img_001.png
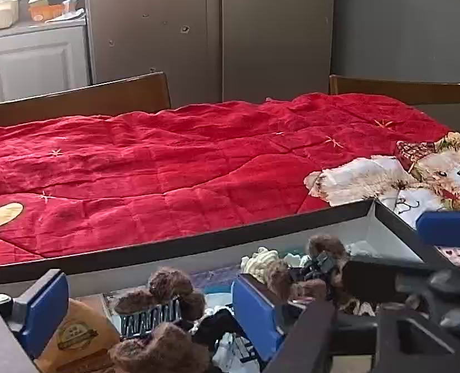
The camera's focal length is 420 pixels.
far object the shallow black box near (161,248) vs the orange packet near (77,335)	shallow black box
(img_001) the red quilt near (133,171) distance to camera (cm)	43.7
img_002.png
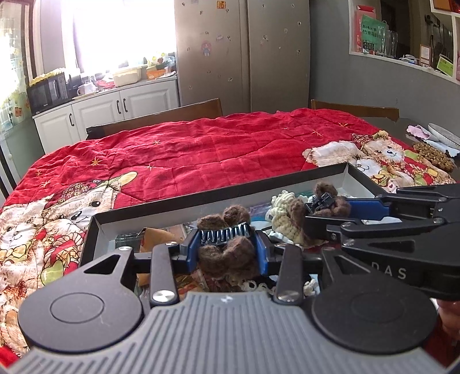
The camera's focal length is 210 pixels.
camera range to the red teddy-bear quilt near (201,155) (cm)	36.8
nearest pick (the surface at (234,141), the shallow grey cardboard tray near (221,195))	shallow grey cardboard tray near (221,195)
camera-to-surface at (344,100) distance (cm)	116.1
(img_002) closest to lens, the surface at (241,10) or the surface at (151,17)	surface at (241,10)
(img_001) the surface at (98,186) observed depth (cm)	40.6
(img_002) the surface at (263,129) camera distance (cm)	47.0
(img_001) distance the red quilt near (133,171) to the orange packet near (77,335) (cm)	26.0
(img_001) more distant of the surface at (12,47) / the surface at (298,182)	surface at (12,47)
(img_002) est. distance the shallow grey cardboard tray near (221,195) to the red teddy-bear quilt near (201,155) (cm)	16.0
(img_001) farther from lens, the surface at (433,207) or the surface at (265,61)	surface at (265,61)
